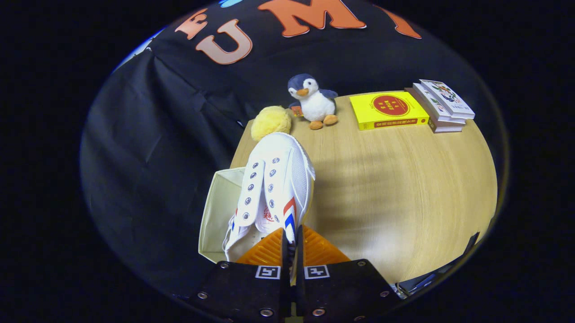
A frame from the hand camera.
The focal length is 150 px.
Taking depth into account, what's the distance between the point at column 220, row 176 and the point at column 198, row 127? Report lengths in cm. Round it. Number only.
69
If you stretched a string from the point at column 317, row 223 straight to the point at column 249, row 254, how long would it be? Report lengths in cm. Round it. Number only.
30
How much deeper does the point at column 383, row 231 sit in the image than the point at column 298, row 211? Report lengths in cm. Round it. Number only.
13
Give the depth of the point at column 220, row 176 relative to the camera. Report lengths in cm. Round it. Number only.
39
